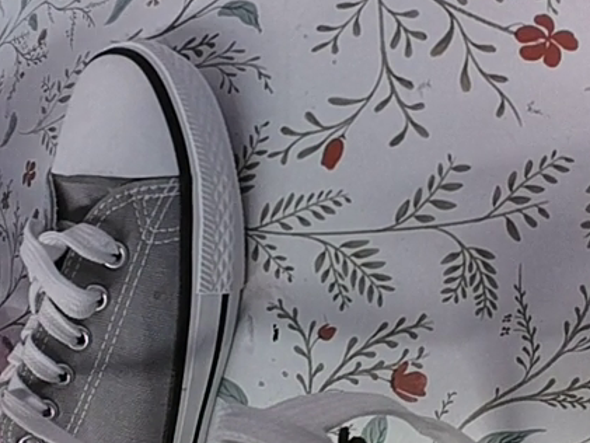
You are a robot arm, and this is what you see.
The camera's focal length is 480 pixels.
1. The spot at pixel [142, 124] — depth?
About 15.5 cm.
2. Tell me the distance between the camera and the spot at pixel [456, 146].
About 13.9 cm.
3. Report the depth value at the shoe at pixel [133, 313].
About 15.2 cm.
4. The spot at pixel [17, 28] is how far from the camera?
About 29.8 cm.
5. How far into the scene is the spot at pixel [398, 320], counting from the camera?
About 14.5 cm.
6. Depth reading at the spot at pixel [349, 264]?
About 15.5 cm.
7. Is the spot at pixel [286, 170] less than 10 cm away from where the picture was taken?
No.
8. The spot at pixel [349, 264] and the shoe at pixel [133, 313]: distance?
About 7.4 cm.
